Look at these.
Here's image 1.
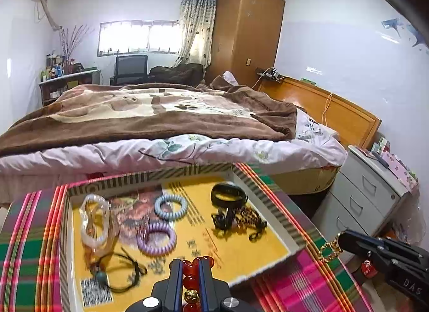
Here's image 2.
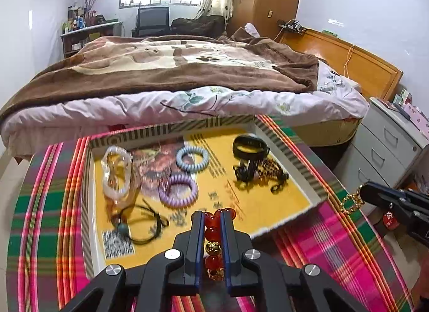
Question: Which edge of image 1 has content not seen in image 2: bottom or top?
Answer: top

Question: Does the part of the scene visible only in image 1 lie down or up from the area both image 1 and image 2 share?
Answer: up

